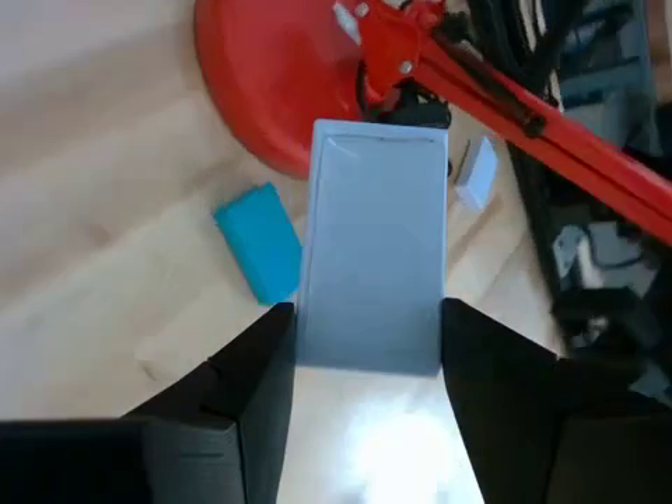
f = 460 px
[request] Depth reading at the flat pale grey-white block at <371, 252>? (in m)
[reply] 0.102 meters
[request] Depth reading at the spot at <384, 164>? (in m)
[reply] 0.106 meters
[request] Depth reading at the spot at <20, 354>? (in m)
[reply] 0.184 meters
